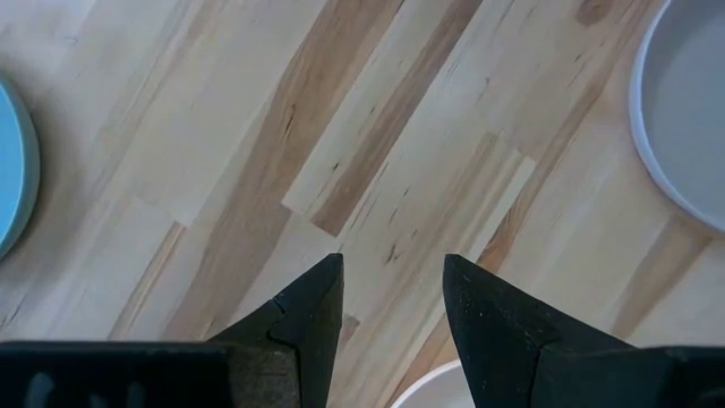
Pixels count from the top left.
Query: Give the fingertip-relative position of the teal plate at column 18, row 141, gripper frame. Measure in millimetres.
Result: 243 mm left; 14 mm up; 147 mm forward
